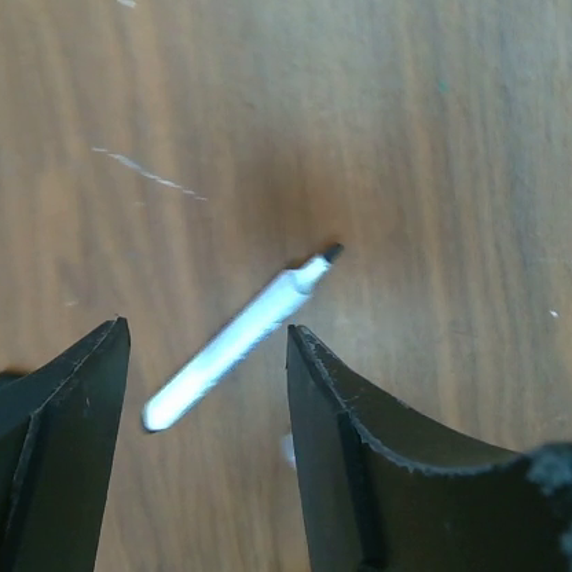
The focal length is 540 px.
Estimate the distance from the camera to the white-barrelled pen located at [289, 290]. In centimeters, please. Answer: around 19.5 cm
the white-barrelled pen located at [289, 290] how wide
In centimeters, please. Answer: around 1.3 cm
